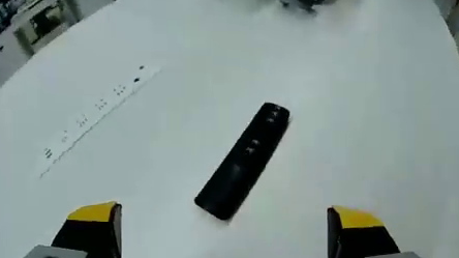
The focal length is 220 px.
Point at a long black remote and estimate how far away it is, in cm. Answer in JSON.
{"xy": [226, 190], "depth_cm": 20.1}
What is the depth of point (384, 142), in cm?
22.0
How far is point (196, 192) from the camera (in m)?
0.214
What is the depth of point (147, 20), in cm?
53.4
